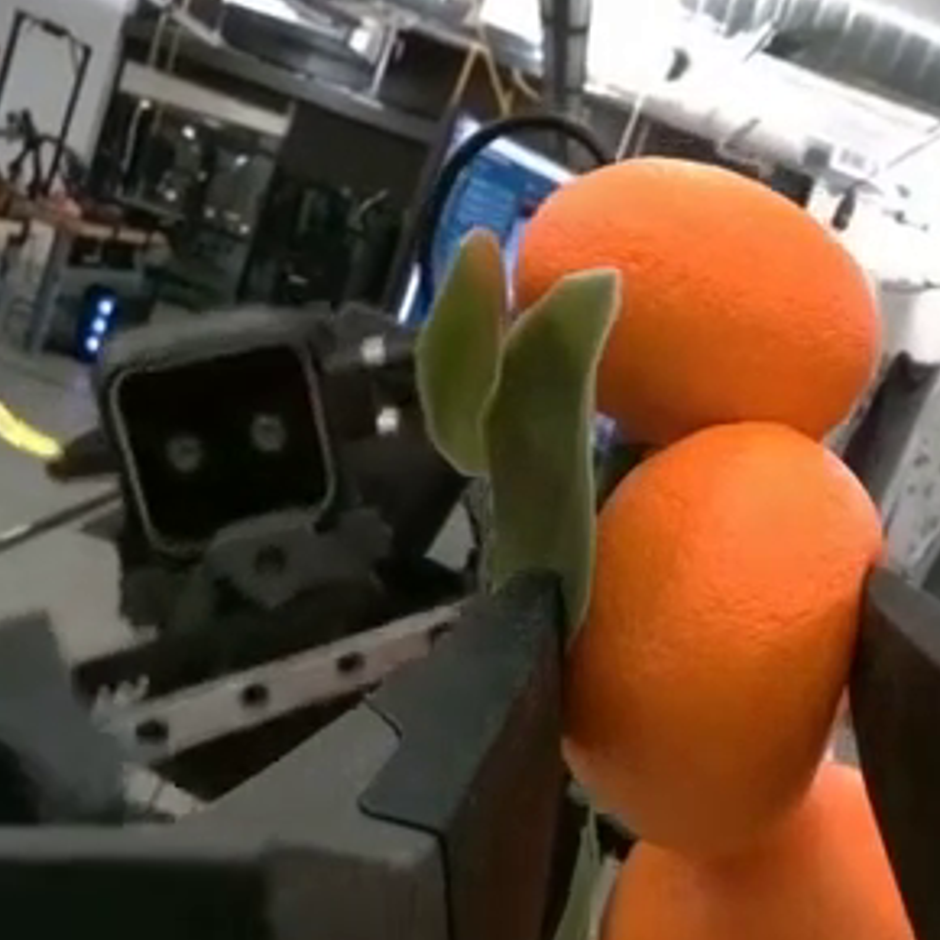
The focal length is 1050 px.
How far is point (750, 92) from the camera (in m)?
5.02
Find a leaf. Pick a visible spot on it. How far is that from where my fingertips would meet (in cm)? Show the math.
Where the fingertips would meet: at (695, 631), depth ≈ 11.0 cm
Leaf: at (542, 406), depth ≈ 9.7 cm
Ahead = object depth - fingertip depth = 9.7 - 11.0 = -1.3 cm
Right of the fingertips ≈ -1.5 cm
Down from the fingertips ≈ -2.3 cm
Straight-line distance = √(ahead² + right² + down²) = √((-1.3)² + (-1.5)² + (-2.3)²) = 3.0 cm
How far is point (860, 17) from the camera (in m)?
3.85
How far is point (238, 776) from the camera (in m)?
0.22
